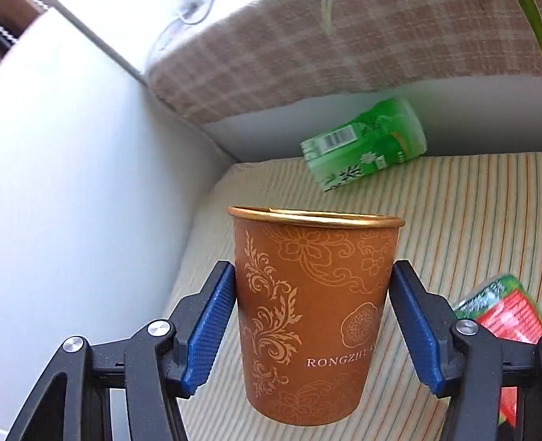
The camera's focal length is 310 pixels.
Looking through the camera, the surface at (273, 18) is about 23.6 cm away.
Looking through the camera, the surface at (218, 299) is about 10.0 cm away.
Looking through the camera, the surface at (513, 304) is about 12.3 cm away.
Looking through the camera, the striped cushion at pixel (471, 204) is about 22.7 cm away.
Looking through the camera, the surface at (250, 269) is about 10.2 cm away.
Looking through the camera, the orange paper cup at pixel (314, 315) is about 9.4 cm away.
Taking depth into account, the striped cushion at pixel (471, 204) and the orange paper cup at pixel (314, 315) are 21.0 cm apart.
